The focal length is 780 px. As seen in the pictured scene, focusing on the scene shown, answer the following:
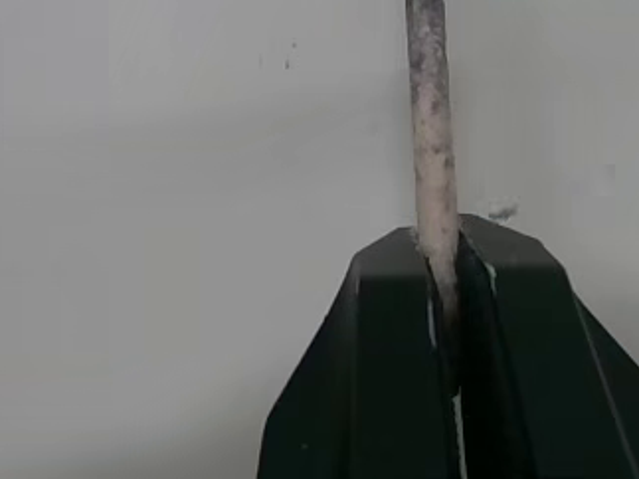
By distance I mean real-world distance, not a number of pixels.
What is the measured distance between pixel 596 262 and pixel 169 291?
2.42 inches

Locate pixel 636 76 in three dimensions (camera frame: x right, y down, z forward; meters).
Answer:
(0.050, -0.026, 0.117)

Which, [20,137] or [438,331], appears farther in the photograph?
[20,137]

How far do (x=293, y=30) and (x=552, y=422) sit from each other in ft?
0.263

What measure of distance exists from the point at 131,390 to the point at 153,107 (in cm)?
4.3

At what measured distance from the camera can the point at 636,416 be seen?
0.065 metres

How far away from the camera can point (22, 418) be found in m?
0.111

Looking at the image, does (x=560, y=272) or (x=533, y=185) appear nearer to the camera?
(x=560, y=272)

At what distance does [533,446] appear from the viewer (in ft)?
0.202

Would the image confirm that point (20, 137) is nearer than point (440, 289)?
No

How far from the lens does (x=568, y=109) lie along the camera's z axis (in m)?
0.116

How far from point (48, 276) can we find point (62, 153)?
0.063 feet

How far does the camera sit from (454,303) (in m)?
0.089

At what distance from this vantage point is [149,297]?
114 millimetres

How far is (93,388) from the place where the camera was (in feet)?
0.365

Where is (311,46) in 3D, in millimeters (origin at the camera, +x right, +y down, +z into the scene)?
(-1, -31, 122)

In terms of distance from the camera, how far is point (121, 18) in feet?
0.412

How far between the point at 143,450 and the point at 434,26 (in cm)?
7.0

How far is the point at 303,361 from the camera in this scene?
7.5cm

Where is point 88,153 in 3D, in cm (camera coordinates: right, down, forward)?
(-3.5, -1.3, 12.0)

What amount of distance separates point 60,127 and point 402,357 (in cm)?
7.6
